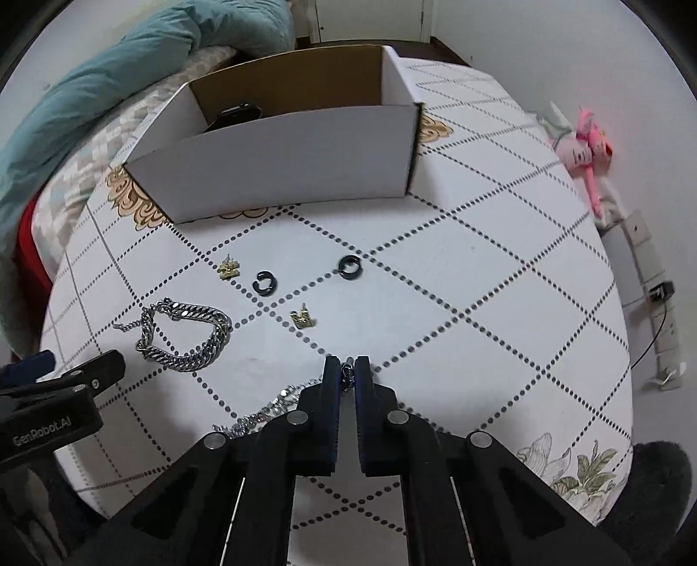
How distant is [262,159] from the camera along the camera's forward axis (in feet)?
0.425

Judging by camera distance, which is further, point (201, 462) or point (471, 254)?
point (471, 254)

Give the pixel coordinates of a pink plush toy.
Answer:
(588,143)

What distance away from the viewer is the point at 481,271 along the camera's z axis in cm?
14.4

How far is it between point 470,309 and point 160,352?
0.615 ft

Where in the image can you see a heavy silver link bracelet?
(183,337)

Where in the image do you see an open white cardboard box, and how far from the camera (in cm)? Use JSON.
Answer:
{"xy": [279, 148], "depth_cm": 12.3}

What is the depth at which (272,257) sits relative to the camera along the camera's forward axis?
0.156 meters

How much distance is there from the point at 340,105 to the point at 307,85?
36mm

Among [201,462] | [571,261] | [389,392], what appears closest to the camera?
[201,462]

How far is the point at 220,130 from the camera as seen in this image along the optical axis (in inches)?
4.16

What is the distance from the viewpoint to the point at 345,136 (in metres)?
0.119

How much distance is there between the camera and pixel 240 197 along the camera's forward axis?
0.158 meters

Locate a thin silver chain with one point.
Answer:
(262, 416)

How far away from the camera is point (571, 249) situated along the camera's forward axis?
14.6 cm

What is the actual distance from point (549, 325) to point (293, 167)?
17.9 centimetres

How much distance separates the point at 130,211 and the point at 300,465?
10.44 inches

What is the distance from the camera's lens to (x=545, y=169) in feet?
0.578

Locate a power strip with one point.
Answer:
[654, 283]

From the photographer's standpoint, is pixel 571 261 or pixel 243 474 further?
pixel 571 261

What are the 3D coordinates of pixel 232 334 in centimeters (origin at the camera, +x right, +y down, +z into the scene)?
(-6.4, 2.1, 14.0)

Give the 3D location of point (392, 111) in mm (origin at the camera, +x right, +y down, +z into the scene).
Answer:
(22, -88, 105)
